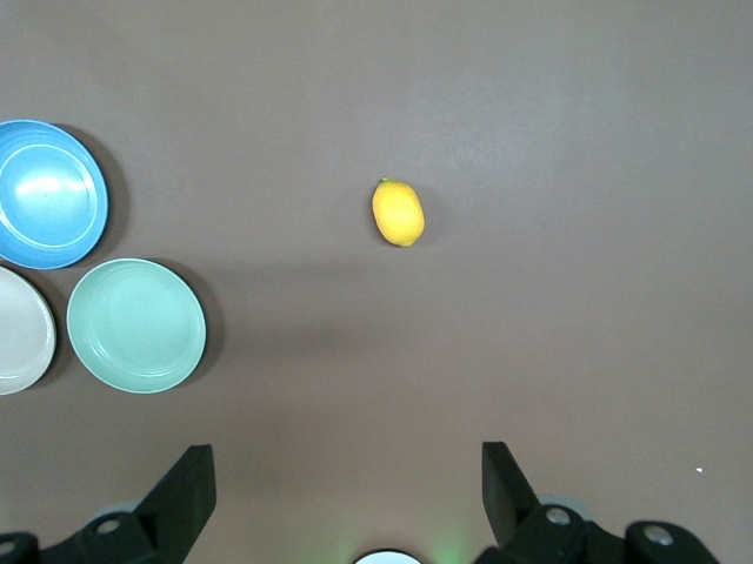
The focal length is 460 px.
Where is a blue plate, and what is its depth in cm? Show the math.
Pixel: (53, 190)
Opposite edges: (54, 126), (54, 268)
Apparent size = 268 - 126 = 142 px
Physical size ≈ 19.1 cm
Depth = focal length × physical size / apparent size = 460 × 19.1 / 142 = 61.9 cm
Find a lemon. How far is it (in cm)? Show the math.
Pixel: (398, 214)
Opposite edges: (386, 177), (409, 245)
Apparent size = √((409 - 386)² + (245 - 177)²) = 72 px
Physical size ≈ 9.3 cm
Depth = focal length × physical size / apparent size = 460 × 9.3 / 72 = 59.4 cm
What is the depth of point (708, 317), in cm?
63.2
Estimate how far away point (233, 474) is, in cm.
70.5
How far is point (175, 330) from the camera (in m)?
0.655
